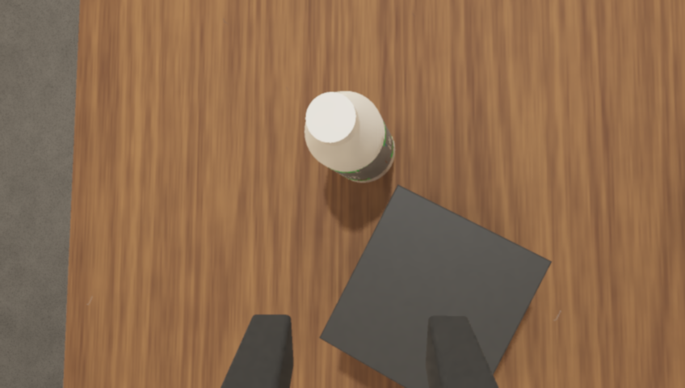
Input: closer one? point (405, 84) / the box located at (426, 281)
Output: box located at (426, 281)
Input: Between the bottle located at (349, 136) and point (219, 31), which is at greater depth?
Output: point (219, 31)
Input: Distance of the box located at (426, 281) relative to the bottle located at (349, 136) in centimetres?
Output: 10.1
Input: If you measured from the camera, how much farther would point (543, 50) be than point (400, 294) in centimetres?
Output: 9.2
